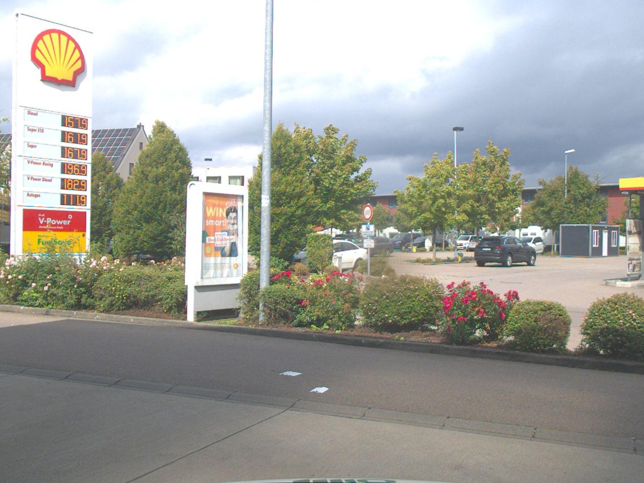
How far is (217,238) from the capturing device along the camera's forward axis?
43.6 feet

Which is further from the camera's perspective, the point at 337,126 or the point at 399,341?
the point at 337,126

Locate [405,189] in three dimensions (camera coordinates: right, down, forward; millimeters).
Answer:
(4985, -2968, 39179)

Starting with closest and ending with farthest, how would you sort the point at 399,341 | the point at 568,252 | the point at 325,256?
the point at 399,341, the point at 325,256, the point at 568,252

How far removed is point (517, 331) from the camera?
355 inches

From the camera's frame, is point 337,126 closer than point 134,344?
No

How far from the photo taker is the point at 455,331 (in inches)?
367

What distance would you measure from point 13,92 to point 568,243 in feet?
143

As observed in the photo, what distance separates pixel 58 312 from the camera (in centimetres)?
1373

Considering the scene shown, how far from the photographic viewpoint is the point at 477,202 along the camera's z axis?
41471 mm

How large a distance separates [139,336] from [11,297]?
19.4ft

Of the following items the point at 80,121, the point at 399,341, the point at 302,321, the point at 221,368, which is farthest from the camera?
the point at 80,121

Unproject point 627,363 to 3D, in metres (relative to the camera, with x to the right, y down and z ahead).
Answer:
(3.77, 1.43, 8.10)

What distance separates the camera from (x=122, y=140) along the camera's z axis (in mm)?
79273

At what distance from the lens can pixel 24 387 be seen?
282 inches

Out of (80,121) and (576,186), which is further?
(576,186)

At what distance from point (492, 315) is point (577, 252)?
44274 mm

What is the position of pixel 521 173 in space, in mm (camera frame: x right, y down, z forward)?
(13049, -4235, 42684)

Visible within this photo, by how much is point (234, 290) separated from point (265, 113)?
3728mm

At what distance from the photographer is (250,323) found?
12.0m

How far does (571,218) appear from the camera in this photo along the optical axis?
182ft

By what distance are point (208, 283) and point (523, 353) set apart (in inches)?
261

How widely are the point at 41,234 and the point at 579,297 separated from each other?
1529 cm
